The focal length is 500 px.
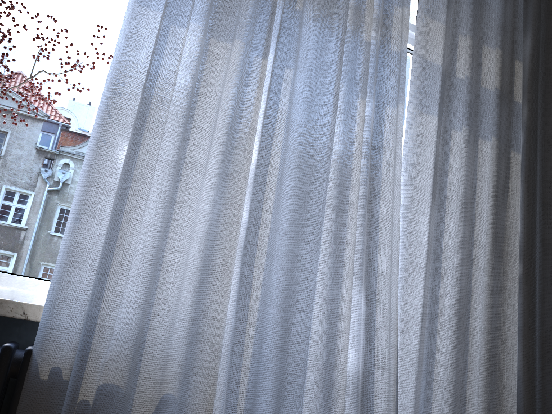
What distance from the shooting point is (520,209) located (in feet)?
5.45

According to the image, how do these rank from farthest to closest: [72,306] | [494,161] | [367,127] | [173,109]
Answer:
[494,161], [367,127], [173,109], [72,306]

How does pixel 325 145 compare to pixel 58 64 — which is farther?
pixel 58 64

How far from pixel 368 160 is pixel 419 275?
0.37 m

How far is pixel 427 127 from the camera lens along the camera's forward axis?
159 cm

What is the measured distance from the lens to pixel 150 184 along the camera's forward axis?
3.90 feet

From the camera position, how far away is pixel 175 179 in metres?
1.22

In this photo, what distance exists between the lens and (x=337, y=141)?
143 cm

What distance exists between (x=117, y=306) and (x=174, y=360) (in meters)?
0.19

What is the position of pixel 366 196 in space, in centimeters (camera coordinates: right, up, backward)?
(26, 3, -143)

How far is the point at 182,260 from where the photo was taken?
1184 mm

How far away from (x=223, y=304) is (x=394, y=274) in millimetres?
522

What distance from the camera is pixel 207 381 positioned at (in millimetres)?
1128

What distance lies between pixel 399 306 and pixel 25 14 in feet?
4.77

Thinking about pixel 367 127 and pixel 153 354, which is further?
pixel 367 127

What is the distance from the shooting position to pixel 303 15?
1.48m

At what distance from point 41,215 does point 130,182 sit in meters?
0.48

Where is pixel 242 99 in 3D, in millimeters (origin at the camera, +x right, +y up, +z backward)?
(-88, 284, -1325)

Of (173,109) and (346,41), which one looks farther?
(346,41)

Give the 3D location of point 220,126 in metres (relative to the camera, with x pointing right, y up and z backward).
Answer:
(-0.15, 0.21, -1.33)

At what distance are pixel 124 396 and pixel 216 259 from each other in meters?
0.36

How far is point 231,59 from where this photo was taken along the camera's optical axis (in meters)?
1.38

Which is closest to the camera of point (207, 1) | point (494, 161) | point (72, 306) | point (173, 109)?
point (72, 306)
